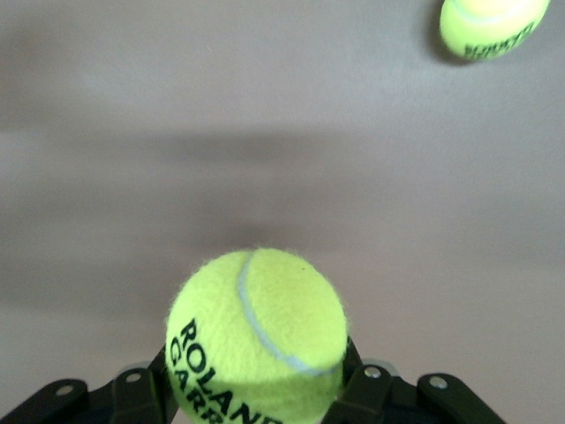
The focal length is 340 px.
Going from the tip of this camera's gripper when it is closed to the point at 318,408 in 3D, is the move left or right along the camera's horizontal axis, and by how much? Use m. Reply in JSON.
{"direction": "right", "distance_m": 0.021}

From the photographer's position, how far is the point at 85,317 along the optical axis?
437 millimetres

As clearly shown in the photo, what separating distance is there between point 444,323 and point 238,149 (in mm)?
286

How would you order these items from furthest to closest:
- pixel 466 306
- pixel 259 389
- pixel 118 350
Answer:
pixel 118 350
pixel 466 306
pixel 259 389

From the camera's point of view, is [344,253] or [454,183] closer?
[454,183]

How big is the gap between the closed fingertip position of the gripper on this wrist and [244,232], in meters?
0.21

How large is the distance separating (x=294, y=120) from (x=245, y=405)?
27.1 centimetres

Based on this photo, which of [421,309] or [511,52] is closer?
[511,52]

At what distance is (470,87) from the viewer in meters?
0.30

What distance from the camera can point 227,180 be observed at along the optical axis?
13.96 inches

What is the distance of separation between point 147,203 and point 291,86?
0.655ft

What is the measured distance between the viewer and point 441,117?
30.7cm

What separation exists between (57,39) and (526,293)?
0.54m

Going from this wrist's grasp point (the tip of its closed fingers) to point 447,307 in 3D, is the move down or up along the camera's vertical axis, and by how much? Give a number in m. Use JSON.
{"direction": "down", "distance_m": 0.041}

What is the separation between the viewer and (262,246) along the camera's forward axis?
14.60 inches

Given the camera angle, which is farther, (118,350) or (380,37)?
(118,350)

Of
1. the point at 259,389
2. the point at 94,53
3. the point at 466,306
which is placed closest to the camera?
the point at 259,389

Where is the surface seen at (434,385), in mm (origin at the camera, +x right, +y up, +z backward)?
(45, -52, -102)

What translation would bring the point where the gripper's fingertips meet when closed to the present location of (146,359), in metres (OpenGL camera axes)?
(-0.170, -0.131, -0.280)

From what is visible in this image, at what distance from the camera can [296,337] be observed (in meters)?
0.10

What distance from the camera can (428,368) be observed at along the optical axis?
15.22 inches

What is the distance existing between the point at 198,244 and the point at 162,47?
0.20 meters

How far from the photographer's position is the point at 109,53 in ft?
1.09

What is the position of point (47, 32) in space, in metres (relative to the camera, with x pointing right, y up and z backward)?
(-0.235, 0.179, -0.335)

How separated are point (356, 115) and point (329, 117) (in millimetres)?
24

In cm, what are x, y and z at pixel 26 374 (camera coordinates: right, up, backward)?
(-36.5, -22.7, -47.9)

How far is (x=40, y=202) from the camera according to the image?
0.40 m
